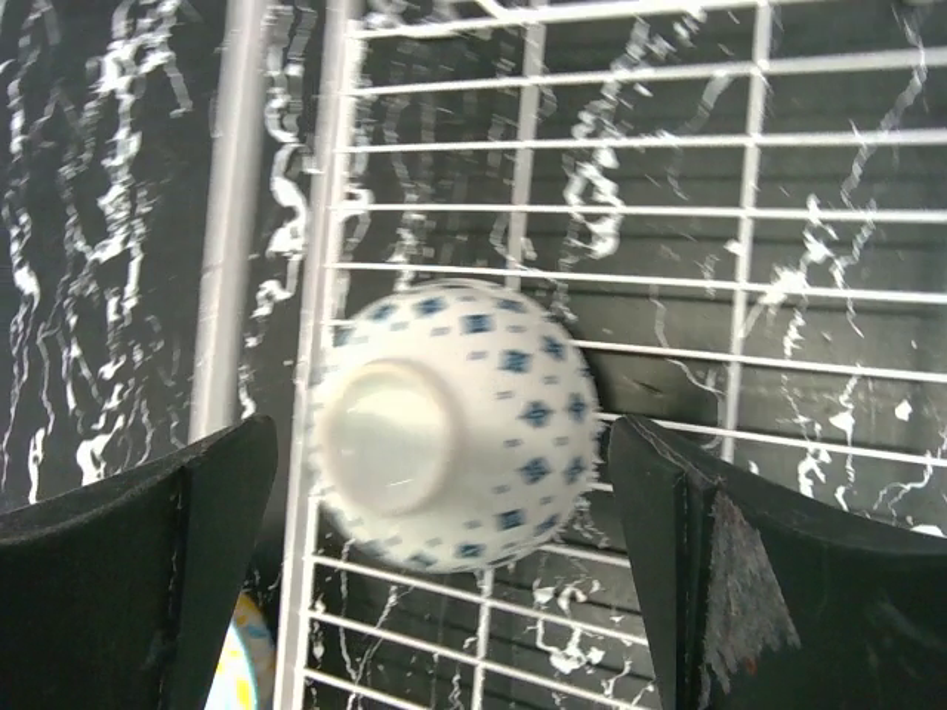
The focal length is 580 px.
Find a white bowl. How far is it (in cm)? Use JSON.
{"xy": [455, 437], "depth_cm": 17.9}
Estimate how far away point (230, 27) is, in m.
0.345
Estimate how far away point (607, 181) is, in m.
0.265
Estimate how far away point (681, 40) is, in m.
0.256
